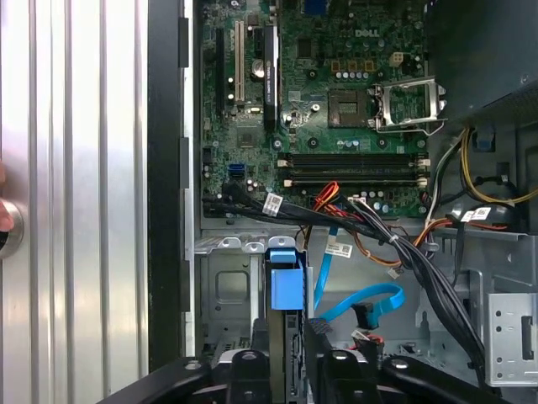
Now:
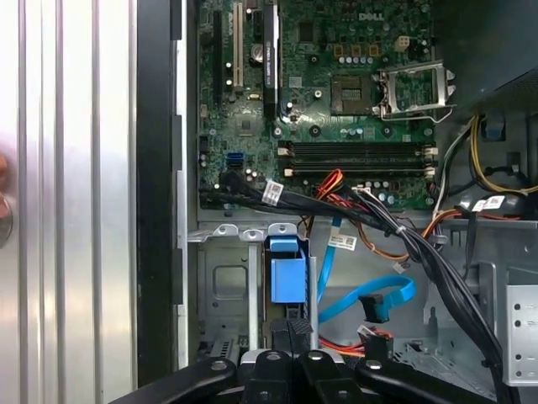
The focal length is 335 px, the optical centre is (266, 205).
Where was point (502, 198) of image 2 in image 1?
[488, 209]
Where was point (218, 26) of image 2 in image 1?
[220, 42]
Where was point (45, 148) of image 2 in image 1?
[55, 158]
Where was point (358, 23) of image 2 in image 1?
[354, 39]
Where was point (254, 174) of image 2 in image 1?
[255, 184]
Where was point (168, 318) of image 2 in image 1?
[177, 324]
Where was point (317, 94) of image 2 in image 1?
[315, 108]
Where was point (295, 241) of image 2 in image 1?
[293, 253]
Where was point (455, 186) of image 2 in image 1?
[447, 195]
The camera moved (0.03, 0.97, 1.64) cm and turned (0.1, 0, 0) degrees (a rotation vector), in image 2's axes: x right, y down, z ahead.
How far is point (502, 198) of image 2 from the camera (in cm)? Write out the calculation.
Match in image 1: (488, 209)
Lens distortion: small
With the camera's turn undone = (488, 209) rotated by (-0.1, 0, 0) degrees = (488, 210)
Shift in x = 488 - 502 = -14 px
Pixels from centre = 488 - 266 = 222 px
Depth = (focal length · move right - pixels from centre · move ahead) / shift = (335 · 0.03 - 222 · 1.64) / (-14) = (10.05 - 364.08) / (-14) = -354.03 / (-14) = 25.3 cm
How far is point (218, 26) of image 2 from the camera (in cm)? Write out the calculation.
Match in image 1: (220, 42)
Lens distortion: small
With the camera's turn undone = (220, 42) rotated by (-0.1, 0, 0) degrees = (220, 43)
Shift in y = 43 - 26 = 17 px
Pixels from centre = 43 - 205 = -162 px
Depth = (focal length · move down - pixels from centre · move ahead) / shift = (335 · 0.97 - (-162) · 1.64) / 17 = (324.95 - (-265.68)) / 17 = 590.63 / 17 = 34.7 cm
